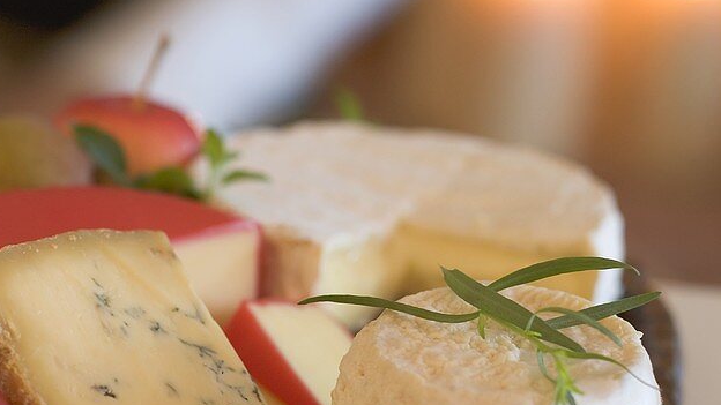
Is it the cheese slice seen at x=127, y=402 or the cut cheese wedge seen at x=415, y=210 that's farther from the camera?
The cut cheese wedge.
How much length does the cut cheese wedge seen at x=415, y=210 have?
14.0 cm.
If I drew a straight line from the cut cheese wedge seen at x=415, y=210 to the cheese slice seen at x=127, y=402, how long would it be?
23.2 cm.
